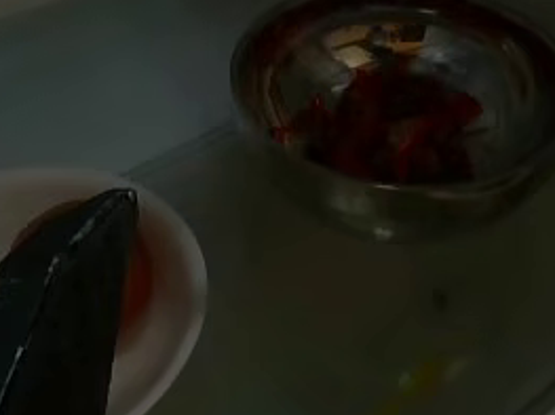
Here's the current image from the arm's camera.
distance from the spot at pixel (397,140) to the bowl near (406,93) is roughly 3 centimeters
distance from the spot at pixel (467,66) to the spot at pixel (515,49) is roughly 3 centimeters
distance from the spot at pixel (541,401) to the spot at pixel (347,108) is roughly 19 centimeters
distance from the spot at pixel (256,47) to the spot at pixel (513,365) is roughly 22 centimeters
